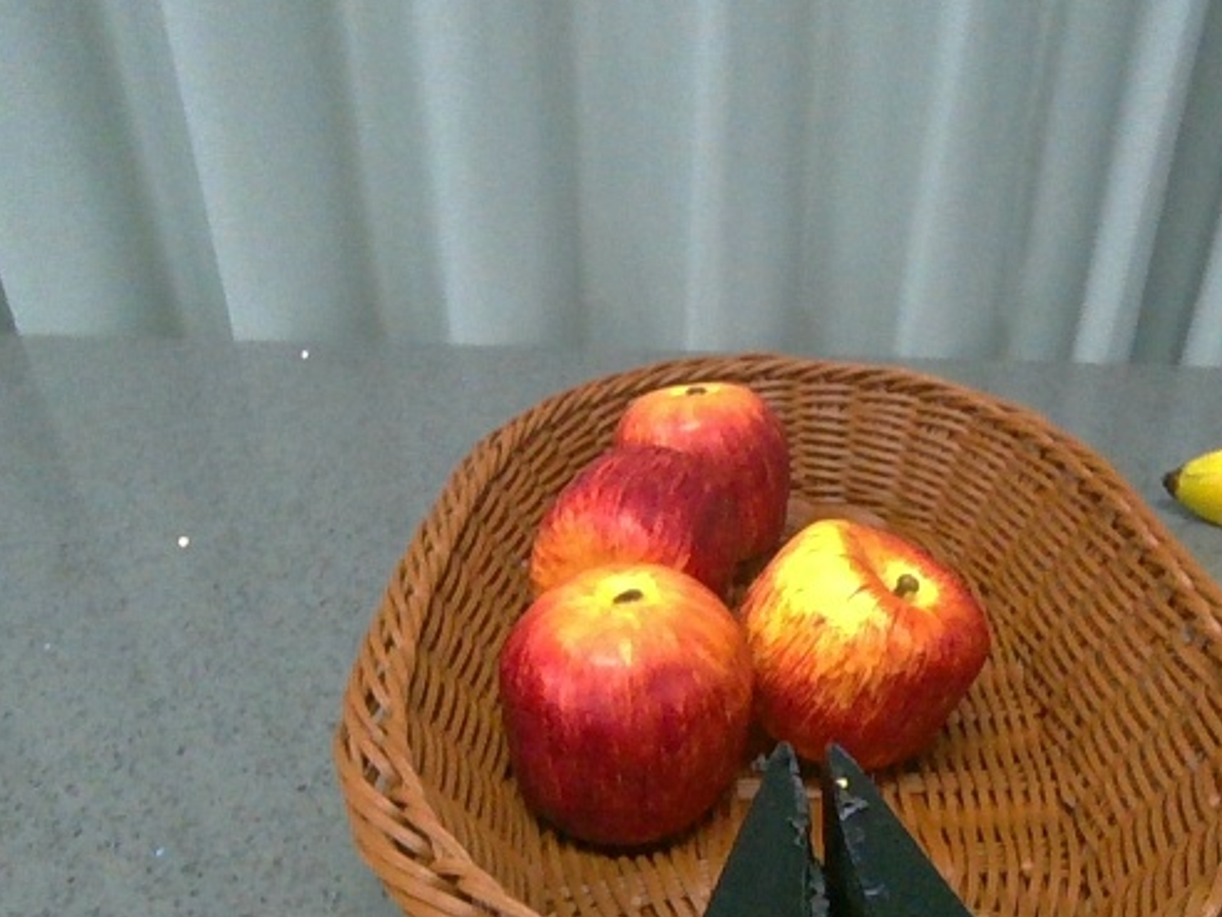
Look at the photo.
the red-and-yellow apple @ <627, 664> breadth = 62 mm
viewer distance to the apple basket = 266 mm
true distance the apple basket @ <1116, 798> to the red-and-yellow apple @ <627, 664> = 138 mm
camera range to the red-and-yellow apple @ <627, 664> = 238 mm
